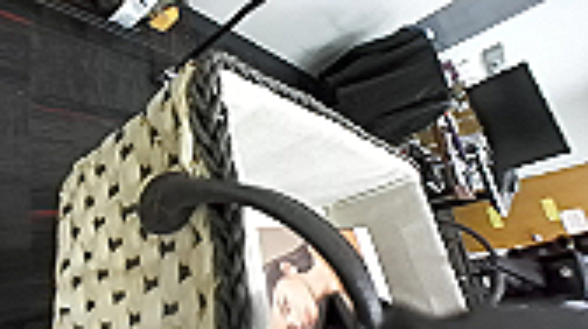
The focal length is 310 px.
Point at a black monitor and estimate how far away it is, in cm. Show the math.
Location: (523, 134)
Opposite edges: (501, 75), (532, 160)
Apparent size = sqrt((532 - 501)^2 + (160 - 75)^2) = 90 px
Physical size ≈ 54.4 cm
Depth = focal length * physical size / apparent size = 310 * 54.4 / 90 = 187.4 cm
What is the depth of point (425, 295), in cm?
38.1
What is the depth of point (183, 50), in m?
1.434
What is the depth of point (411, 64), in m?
1.482
